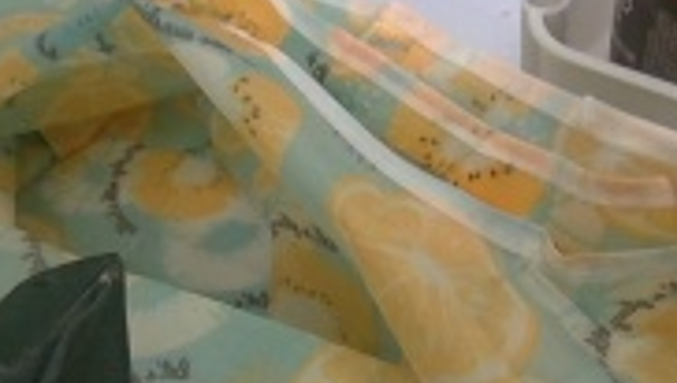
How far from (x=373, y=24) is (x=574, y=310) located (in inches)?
4.28

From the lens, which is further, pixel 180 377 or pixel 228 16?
pixel 228 16

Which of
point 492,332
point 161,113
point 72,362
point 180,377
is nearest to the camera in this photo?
point 72,362

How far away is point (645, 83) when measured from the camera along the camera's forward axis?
9.10 inches

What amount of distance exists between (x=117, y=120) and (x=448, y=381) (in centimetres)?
17.5

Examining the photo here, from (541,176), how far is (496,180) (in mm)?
11

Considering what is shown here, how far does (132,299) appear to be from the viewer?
0.699 ft

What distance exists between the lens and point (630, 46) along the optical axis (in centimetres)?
24.3

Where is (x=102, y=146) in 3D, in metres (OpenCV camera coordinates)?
(-0.083, -0.015, 0.288)

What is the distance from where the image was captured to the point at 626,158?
19.1 cm

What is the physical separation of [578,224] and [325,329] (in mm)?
68

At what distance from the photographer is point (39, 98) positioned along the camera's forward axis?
276 millimetres

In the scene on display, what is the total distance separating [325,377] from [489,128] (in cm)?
8.1

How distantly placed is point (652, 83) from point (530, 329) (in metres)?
0.099

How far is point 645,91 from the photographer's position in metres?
0.231

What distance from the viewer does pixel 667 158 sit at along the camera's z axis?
185 millimetres

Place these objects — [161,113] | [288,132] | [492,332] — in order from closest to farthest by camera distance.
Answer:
[492,332]
[288,132]
[161,113]

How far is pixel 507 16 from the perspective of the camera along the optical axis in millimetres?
336

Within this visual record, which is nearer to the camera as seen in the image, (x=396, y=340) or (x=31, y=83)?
(x=396, y=340)

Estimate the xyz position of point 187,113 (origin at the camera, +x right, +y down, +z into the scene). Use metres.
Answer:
(-0.051, -0.026, 0.282)

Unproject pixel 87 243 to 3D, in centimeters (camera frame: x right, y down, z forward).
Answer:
(-8.2, 1.8, 26.7)

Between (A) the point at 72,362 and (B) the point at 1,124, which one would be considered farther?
(B) the point at 1,124

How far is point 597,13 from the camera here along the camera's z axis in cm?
29.5
